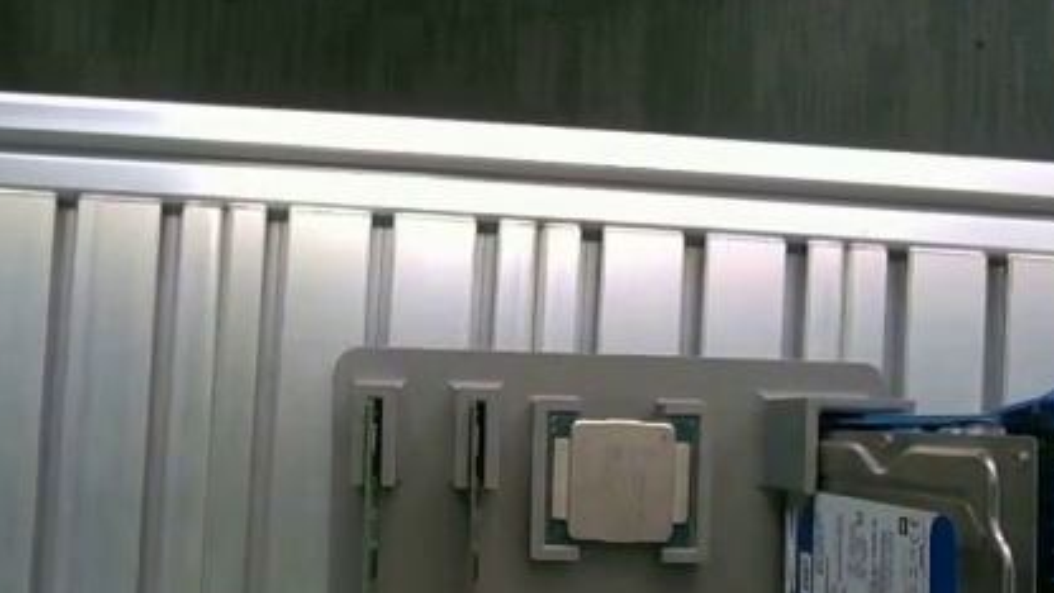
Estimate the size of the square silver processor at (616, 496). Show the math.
Real size ≈ 4.2 cm
Edge pixels: (615, 540), (619, 421)
Size in pixels = √((619 − 615)² + (540 − 421)²) = 119 px
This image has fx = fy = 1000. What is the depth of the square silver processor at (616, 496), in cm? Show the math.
Distance = focal length × real size ÷ size in pixels = 1000 × 4.2 ÷ 119 = 35.3 cm
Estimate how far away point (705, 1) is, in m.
1.256
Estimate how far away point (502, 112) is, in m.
1.231
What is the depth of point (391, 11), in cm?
122.9
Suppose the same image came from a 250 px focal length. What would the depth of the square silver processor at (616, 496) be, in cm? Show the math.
Distance = focal length × real size ÷ size in pixels = 250 × 4.2 ÷ 119 = 8.8 cm
